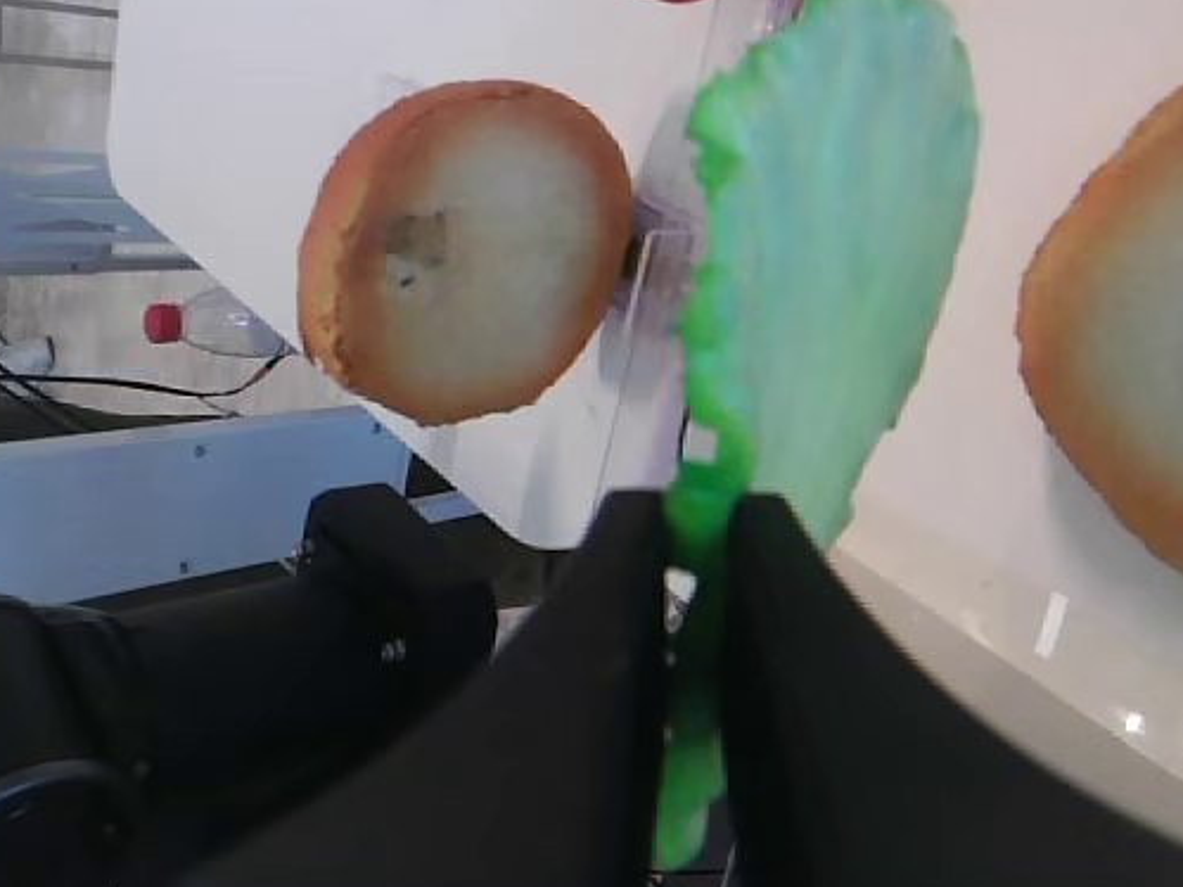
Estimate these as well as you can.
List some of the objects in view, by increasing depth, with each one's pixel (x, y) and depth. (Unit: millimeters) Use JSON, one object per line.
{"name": "brown toy bread bun", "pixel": [468, 243], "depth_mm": 294}
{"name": "red plastic object", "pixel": [162, 323], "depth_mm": 919}
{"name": "plastic bottle", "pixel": [212, 321], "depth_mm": 959}

